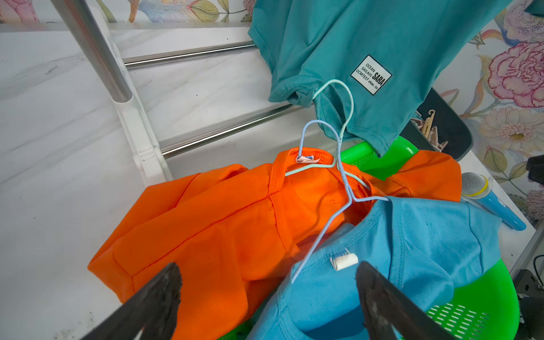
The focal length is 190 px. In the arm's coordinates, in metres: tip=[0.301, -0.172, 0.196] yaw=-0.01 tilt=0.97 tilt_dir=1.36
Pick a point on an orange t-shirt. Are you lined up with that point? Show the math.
Orange t-shirt: at (220, 221)
Where the gripper would land if lowered vertically: (244, 272)
Error right in the picture: about -0.024 m
Error up in the picture: about 0.035 m
Picture right, in the arm's axes = (cos(yaw), sin(yaw)) = (cos(-0.01), sin(-0.01)) = (1.000, -0.010)
Picture up, in the arm's axes = (-sin(yaw), cos(yaw)) = (0.010, 1.000)
Move = error right * picture right + error up * picture up = -0.024 * (1.000, -0.010) + 0.035 * (0.010, 1.000) = (-0.024, 0.035) m
Goal = tip + move = (0.301, -0.172) + (-0.024, 0.035) = (0.277, -0.137) m
Distance to move = sqrt((-0.024)^2 + 0.035^2) = 0.042 m
Lined up (within 0.02 m)? 0.042 >= 0.02, so no
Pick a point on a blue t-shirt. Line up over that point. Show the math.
Blue t-shirt: at (411, 235)
Where the gripper would land if lowered vertically: (244, 272)
Error right in the picture: about 0.205 m
Error up in the picture: about 0.035 m
Picture right, in the arm's axes = (cos(yaw), sin(yaw)) = (cos(-0.01), sin(-0.01)) = (1.000, -0.010)
Picture up, in the arm's axes = (-sin(yaw), cos(yaw)) = (0.010, 1.000)
Move = error right * picture right + error up * picture up = 0.205 * (1.000, -0.010) + 0.035 * (0.010, 1.000) = (0.205, 0.033) m
Goal = tip + move = (0.301, -0.172) + (0.205, 0.033) = (0.506, -0.139) m
Distance to move = sqrt(0.205^2 + 0.033^2) = 0.208 m
Lined up before moving (within 0.02 m)? 0.208 >= 0.02, so no
